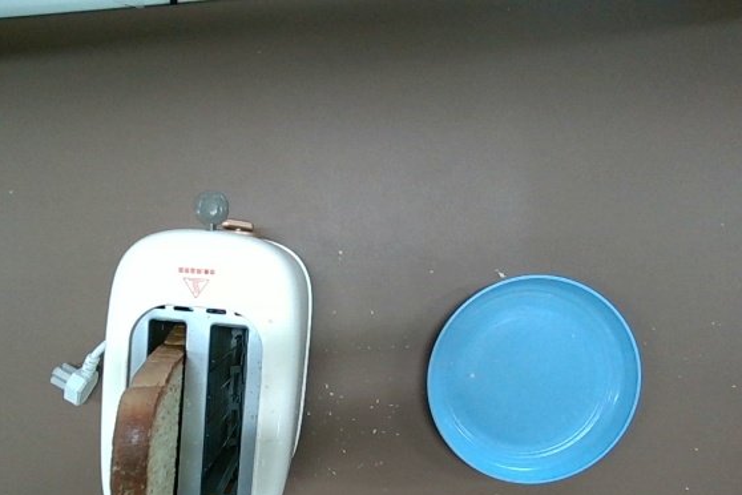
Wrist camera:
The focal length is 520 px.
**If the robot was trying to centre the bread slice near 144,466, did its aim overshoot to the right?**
yes

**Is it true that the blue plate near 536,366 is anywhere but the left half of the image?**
yes

